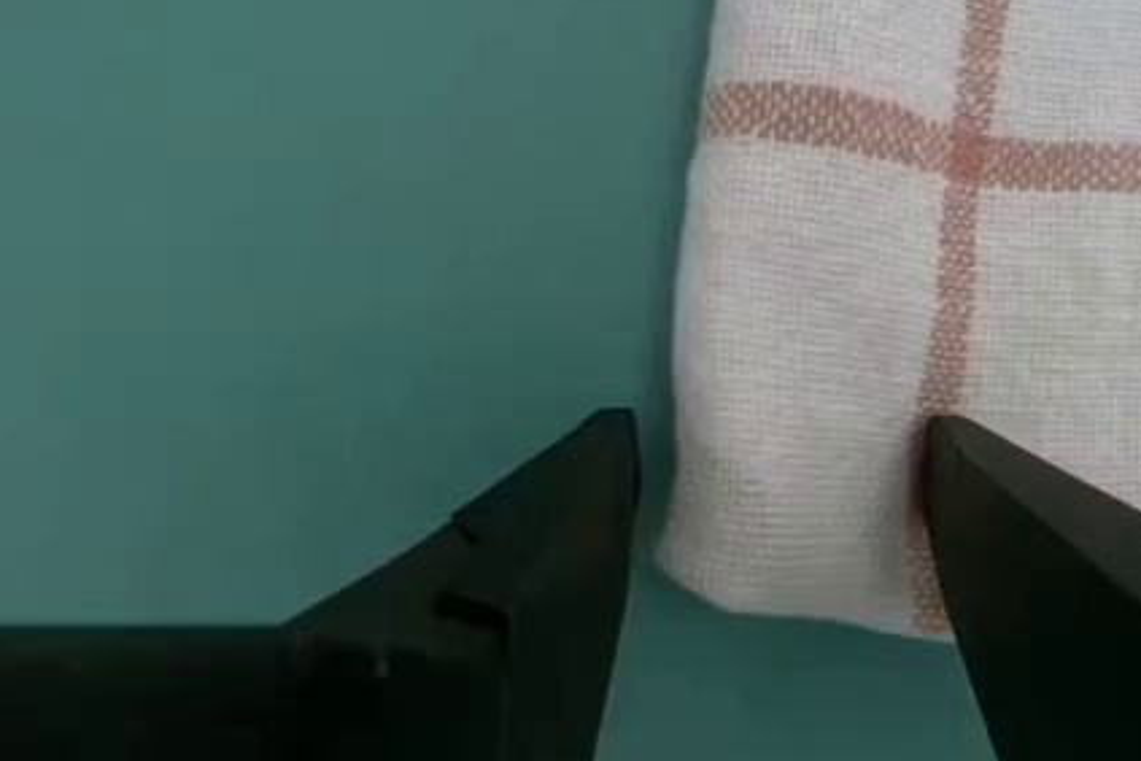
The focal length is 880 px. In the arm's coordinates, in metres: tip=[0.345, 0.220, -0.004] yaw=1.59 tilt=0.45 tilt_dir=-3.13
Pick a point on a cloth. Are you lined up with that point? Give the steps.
Cloth: at (1120, 165)
Going straight down, the gripper lands at: (774, 452)
Gap right in the picture ≈ 0.045 m
Gap up in the picture ≈ 0.036 m
Picture right, in the arm's axes = (cos(yaw), sin(yaw)) = (cos(1.59), sin(1.59)) = (-0.019, 1.000)
Picture up, in the arm's axes = (-sin(yaw), cos(yaw)) = (-1.000, -0.019)
Move = gap right × picture right + gap up × picture up = 0.045 × (-0.019, 1.000) + 0.036 × (-1.000, -0.019) = (-0.037, 0.044) m
Target = tip + move = (0.345, 0.220) + (-0.037, 0.044) = (0.308, 0.264) m
Length of the move = √((-0.037)² + 0.044²) = 0.057 m
Lined up (within 0.02 m)? 0.057 ≥ 0.02, so no
